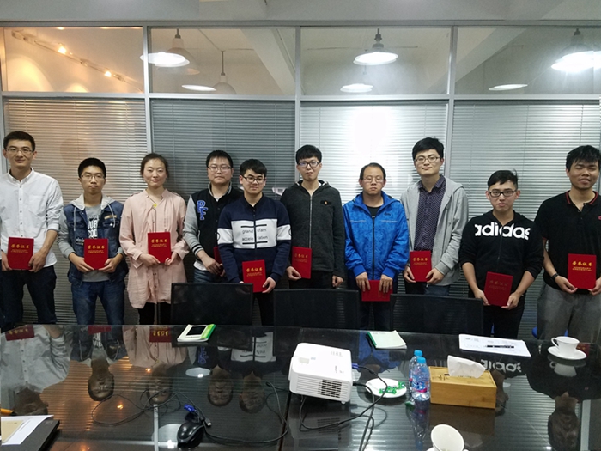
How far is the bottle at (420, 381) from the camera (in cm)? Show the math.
Edges: (419, 355), (420, 401)
Physical span ≈ 17.4 cm
Span in pixels = √((420 - 419)² + (401 - 355)²) = 46 px
Focal length ≈ 450 px
Depth = focal length × physical span / span in pixels = 450 × 17.4 / 46 = 170.2 cm
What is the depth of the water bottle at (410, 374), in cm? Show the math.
Edges: (419, 349), (409, 390)
Physical span ≈ 16.4 cm
Span in pixels = √((419 - 409)² + (390 - 349)²) = 42 px
Depth = focal length × physical span / span in pixels = 450 × 16.4 / 42 = 175.7 cm
